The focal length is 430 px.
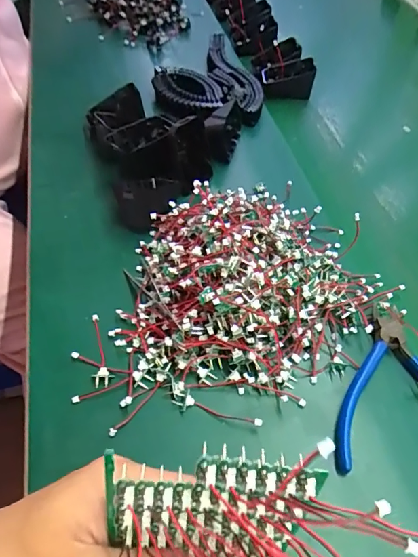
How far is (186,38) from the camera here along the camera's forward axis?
0.745 metres

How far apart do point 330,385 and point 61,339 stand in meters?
0.220

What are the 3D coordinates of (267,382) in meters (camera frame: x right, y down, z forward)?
(0.044, 0.080, 0.321)

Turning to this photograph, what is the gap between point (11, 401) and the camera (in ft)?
3.427

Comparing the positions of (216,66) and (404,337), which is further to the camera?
(216,66)

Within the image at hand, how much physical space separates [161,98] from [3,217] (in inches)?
10.30

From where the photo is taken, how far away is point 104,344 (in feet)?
1.138

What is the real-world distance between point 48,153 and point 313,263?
1.139 ft

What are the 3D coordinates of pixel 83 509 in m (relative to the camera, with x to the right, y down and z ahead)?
(-0.055, 0.101, 0.178)

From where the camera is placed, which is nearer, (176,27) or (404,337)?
(404,337)

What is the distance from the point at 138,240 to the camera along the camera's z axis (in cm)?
41.6

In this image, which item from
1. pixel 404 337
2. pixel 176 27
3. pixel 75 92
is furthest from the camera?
pixel 75 92

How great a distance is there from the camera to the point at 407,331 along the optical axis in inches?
13.69

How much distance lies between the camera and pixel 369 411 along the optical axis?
1.020ft

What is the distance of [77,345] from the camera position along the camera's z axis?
0.345 m

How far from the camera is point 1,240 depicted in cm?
56.7

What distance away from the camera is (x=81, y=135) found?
0.498 m

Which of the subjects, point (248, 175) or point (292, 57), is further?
point (292, 57)

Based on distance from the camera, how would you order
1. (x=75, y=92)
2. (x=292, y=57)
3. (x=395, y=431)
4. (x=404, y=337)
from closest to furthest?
(x=395, y=431) < (x=404, y=337) < (x=292, y=57) < (x=75, y=92)

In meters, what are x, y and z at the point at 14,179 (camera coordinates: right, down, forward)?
(-0.273, -0.136, 0.623)

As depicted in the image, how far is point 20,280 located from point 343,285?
0.404 meters

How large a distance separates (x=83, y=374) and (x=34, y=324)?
0.266 feet

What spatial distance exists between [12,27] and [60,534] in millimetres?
629
